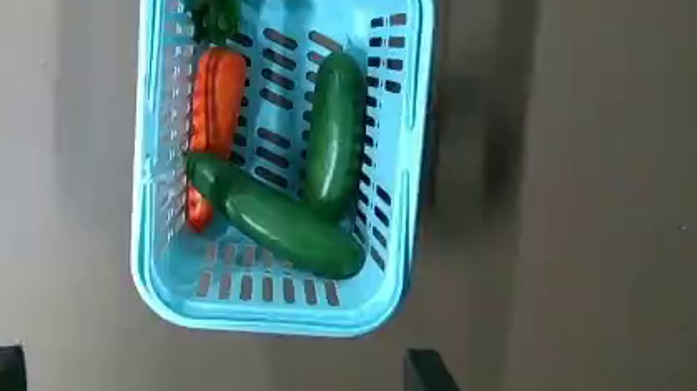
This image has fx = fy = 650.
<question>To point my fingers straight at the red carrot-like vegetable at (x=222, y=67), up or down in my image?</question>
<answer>up</answer>
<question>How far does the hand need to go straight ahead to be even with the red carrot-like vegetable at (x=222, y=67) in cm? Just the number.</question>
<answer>40.3</answer>
